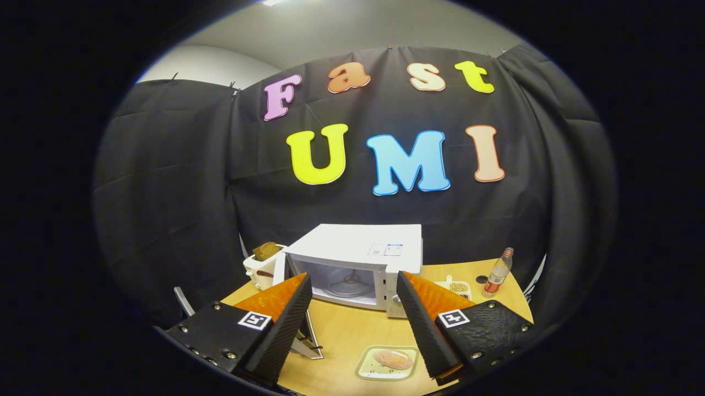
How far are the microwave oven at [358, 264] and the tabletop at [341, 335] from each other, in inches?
Straight line: 9.9 inches.
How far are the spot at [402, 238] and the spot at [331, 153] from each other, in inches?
Straight line: 21.2 inches.
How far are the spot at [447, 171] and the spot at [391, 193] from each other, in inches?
Straight line: 11.1 inches.
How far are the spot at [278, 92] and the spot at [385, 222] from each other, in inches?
Straight line: 41.0 inches.
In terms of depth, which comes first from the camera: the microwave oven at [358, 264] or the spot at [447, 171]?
The microwave oven at [358, 264] is closest.
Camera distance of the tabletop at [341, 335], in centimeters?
34.8 centimeters.
